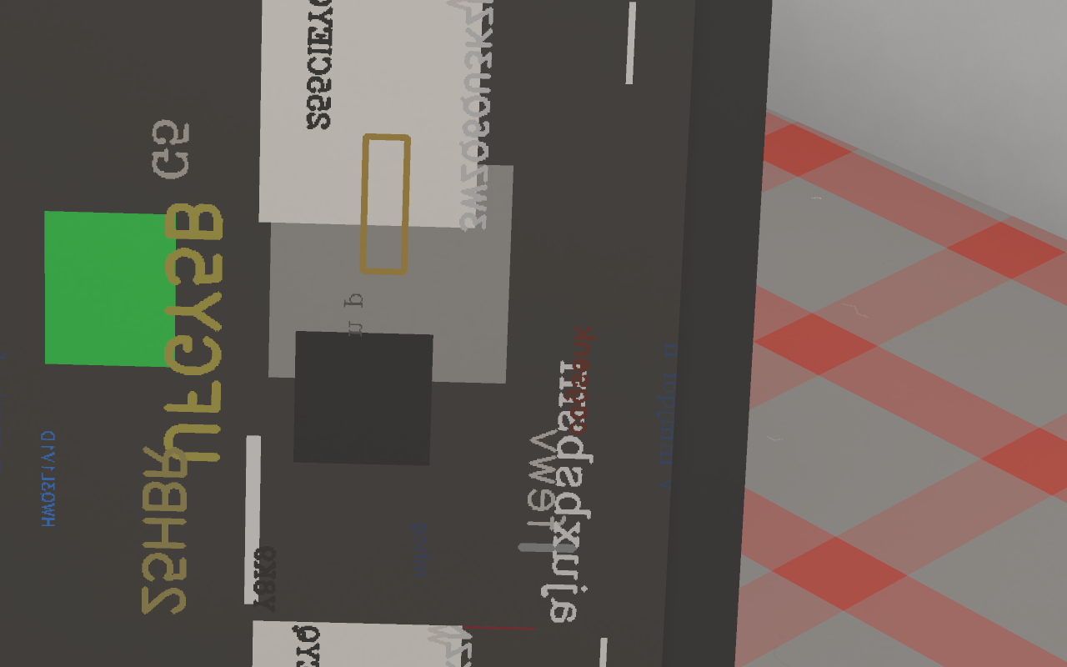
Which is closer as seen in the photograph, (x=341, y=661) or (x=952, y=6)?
(x=341, y=661)

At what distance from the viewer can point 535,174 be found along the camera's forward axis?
1.683 feet

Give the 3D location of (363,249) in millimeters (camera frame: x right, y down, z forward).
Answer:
(-20, -10, 516)

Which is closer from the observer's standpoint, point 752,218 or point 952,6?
point 752,218

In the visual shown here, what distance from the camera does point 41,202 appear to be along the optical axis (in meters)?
0.51

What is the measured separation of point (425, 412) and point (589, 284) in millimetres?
25

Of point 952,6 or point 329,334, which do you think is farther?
point 952,6

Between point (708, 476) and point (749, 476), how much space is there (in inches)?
7.22

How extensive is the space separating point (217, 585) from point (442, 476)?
3.1cm

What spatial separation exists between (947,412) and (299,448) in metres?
0.23

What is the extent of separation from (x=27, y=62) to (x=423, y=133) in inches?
1.84

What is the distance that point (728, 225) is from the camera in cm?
51.6

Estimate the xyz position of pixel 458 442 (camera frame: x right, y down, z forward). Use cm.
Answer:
(-0.9, 1.3, 52.4)

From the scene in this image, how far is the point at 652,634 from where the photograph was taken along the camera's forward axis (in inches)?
21.01

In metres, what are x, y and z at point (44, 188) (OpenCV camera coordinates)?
(-0.058, -0.017, 0.512)

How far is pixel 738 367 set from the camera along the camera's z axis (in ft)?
1.71

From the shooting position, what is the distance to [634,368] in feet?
1.71

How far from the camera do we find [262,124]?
1.674 ft

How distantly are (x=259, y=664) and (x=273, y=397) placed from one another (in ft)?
0.12

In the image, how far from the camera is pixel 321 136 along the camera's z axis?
51.1 centimetres

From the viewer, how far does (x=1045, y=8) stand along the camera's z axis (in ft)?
2.52
